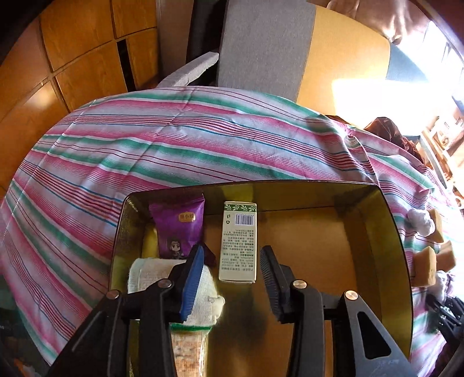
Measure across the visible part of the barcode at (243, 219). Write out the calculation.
Physical size ≈ 1.6 cm
Edges: (235, 219), (253, 220)
Size in the image = √((253 - 235)² + (220 - 219)²) = 18 px
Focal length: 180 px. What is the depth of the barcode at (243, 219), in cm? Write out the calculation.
Distance = focal length · physical size / size in the image = 180 · 1.6 / 18 = 16.0 cm
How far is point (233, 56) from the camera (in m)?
0.580
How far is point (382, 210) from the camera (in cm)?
14.9
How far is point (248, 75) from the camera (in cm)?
63.6
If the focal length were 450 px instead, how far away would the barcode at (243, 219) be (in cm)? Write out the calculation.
Distance = focal length · physical size / size in the image = 450 · 1.6 / 18 = 40.0 cm
